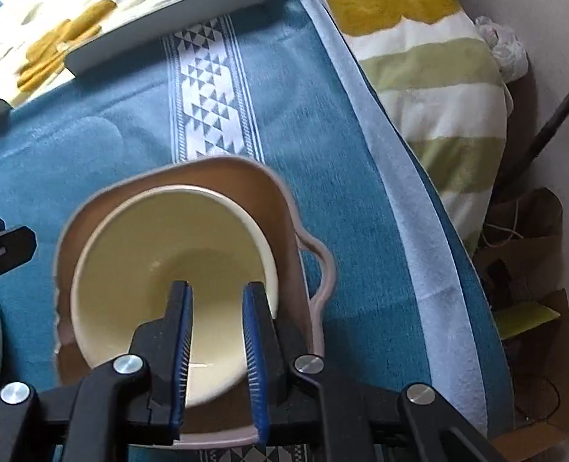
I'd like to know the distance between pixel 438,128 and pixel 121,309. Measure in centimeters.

42.2cm

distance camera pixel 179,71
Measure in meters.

0.302m

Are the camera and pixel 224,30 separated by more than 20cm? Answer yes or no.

yes

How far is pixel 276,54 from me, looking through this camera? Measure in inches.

11.1in

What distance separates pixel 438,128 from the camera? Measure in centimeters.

43.5cm

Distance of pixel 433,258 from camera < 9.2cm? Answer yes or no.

no

